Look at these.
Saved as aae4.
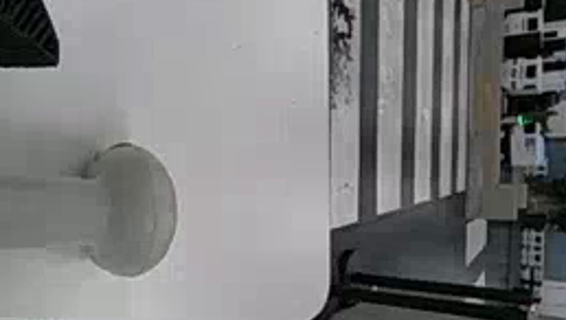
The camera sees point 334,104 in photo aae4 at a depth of 251.1 cm.
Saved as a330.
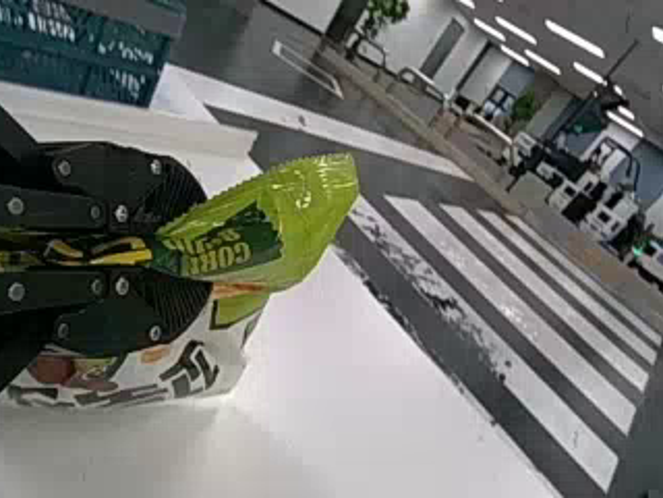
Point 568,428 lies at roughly 219.6 cm from the camera.
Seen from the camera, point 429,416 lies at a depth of 46.2 cm.
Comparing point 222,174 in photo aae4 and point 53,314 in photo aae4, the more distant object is point 222,174 in photo aae4.
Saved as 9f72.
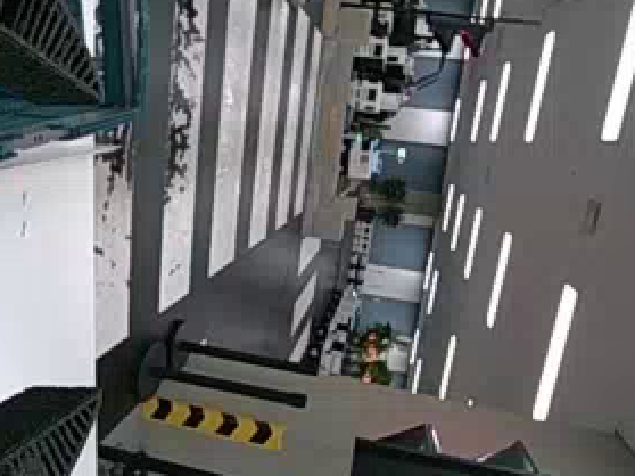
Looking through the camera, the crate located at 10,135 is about 33.6 cm away.
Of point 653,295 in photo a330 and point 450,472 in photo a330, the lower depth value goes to point 450,472 in photo a330.
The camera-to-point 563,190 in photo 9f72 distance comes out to 467.5 cm.
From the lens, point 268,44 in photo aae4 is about 45.7 cm away.
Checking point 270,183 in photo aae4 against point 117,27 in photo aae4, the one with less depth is point 117,27 in photo aae4.
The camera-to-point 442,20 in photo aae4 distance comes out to 468.6 cm.
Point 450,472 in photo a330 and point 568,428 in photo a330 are 219.8 cm apart.
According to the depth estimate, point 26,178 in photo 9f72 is 54.8 cm from the camera.
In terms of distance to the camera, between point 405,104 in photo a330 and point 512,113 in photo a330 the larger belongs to point 512,113 in photo a330.
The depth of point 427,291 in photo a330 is 258.5 cm.
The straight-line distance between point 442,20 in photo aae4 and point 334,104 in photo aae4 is 268.4 cm.
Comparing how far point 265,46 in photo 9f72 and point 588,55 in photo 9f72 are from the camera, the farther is point 588,55 in photo 9f72.
